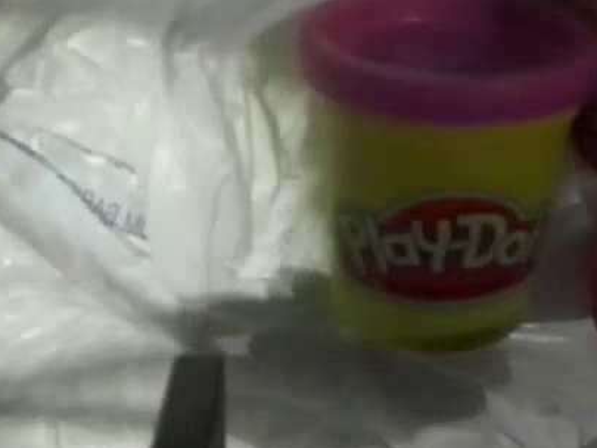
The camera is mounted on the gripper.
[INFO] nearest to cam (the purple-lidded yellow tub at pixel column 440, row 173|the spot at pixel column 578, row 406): the purple-lidded yellow tub at pixel column 440, row 173
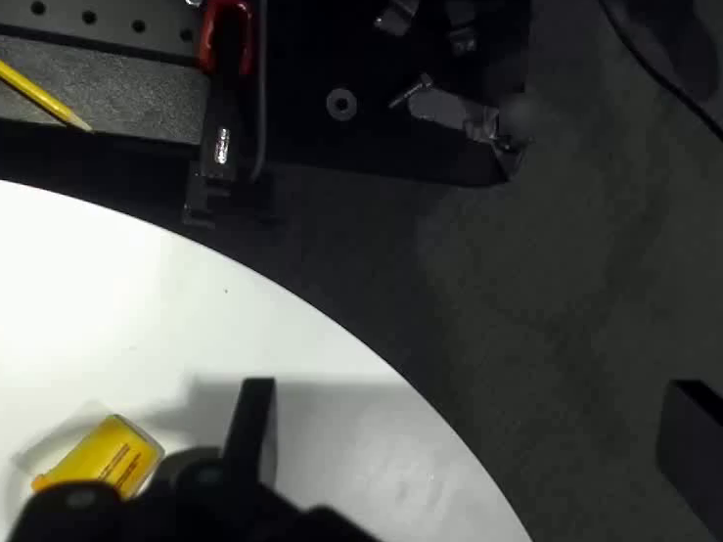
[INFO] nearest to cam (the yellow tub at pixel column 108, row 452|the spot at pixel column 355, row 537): the spot at pixel column 355, row 537
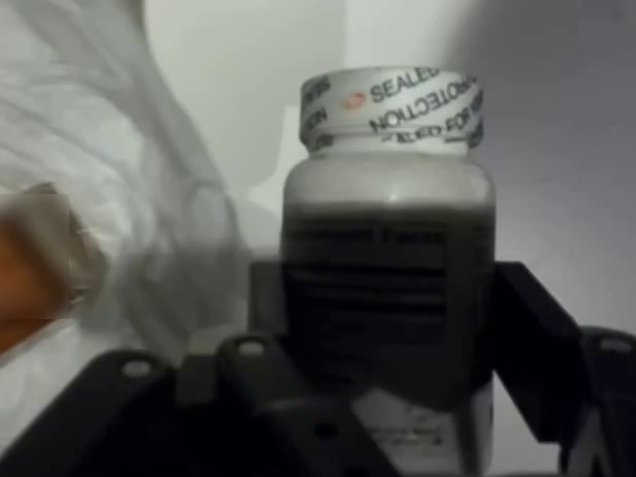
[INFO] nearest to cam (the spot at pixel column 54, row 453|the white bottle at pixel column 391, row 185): the spot at pixel column 54, row 453
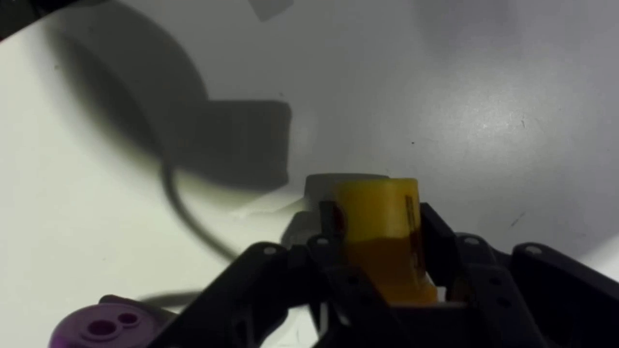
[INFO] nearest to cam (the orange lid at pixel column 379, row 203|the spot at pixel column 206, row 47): the orange lid at pixel column 379, row 203
